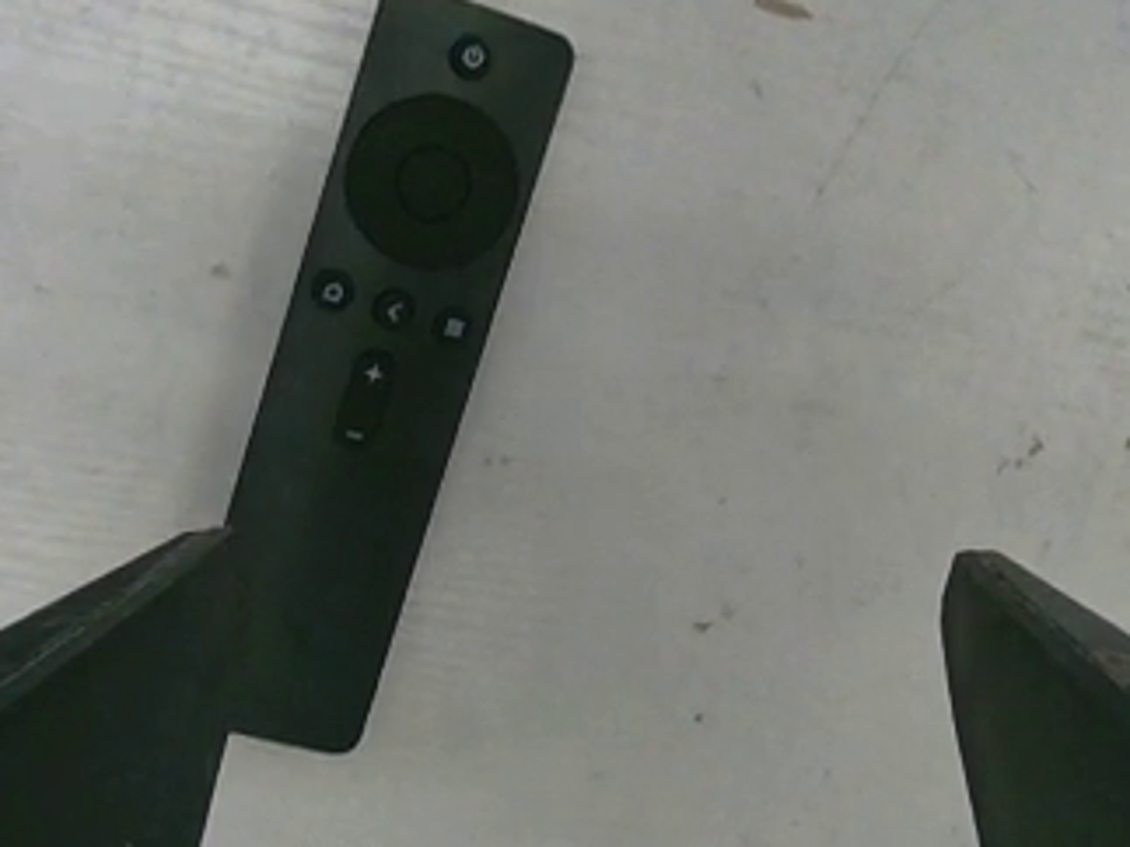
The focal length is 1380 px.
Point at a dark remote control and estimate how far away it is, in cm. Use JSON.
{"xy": [446, 134], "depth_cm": 25.8}
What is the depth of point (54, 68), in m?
0.254
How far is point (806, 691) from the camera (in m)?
0.311
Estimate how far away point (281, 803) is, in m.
0.291
